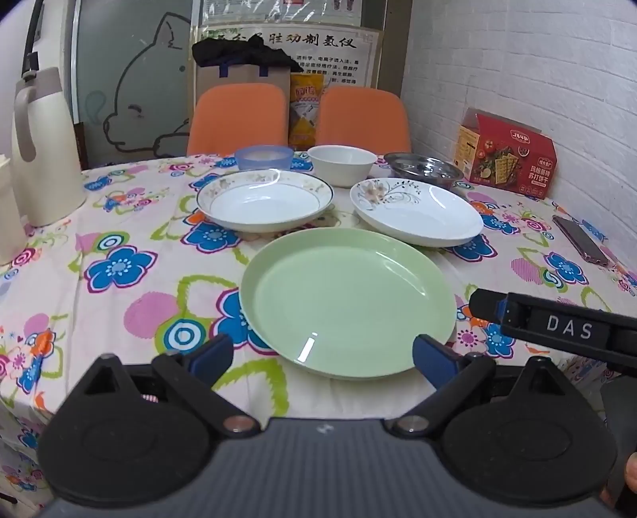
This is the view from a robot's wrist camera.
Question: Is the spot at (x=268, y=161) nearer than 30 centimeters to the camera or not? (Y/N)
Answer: N

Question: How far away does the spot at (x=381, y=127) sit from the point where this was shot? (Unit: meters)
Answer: 1.021 meters

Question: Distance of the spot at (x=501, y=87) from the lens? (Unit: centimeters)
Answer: 67.1 centimeters

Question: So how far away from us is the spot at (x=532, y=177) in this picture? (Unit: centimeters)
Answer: 54.8 centimeters

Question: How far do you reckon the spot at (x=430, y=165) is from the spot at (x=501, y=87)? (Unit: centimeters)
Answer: 51.3 centimeters

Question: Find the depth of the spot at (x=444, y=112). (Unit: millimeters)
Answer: 1002 millimeters

